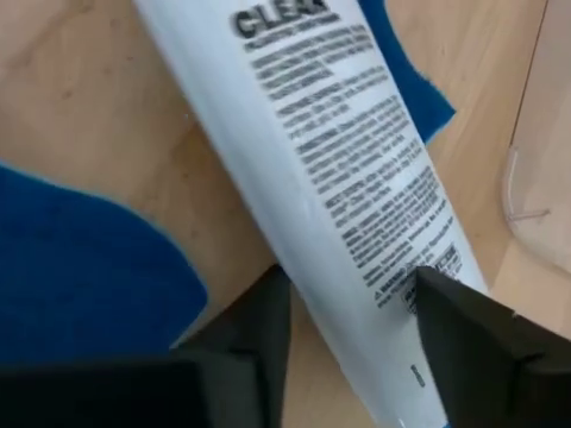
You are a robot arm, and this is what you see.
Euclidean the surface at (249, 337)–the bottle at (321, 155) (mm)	46
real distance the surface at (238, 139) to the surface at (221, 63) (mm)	17
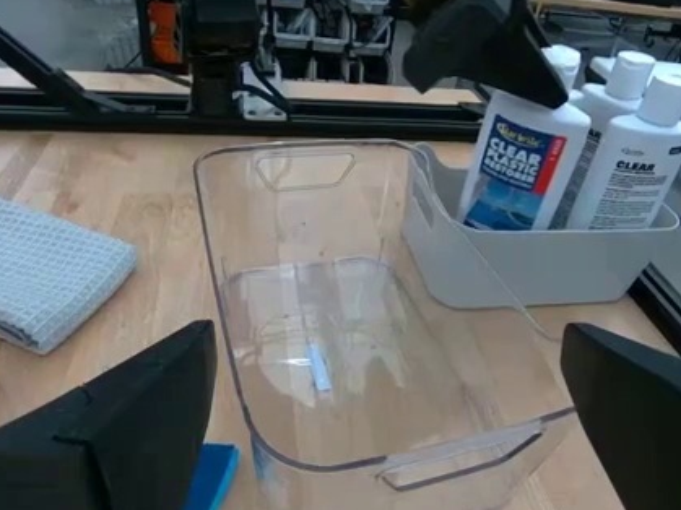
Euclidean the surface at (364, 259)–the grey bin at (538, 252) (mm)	148
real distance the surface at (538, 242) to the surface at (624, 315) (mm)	121
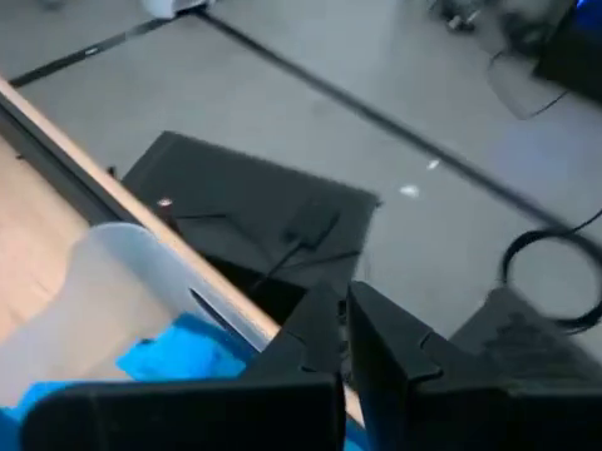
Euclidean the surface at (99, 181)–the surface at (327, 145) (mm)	1285
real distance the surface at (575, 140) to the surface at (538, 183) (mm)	336
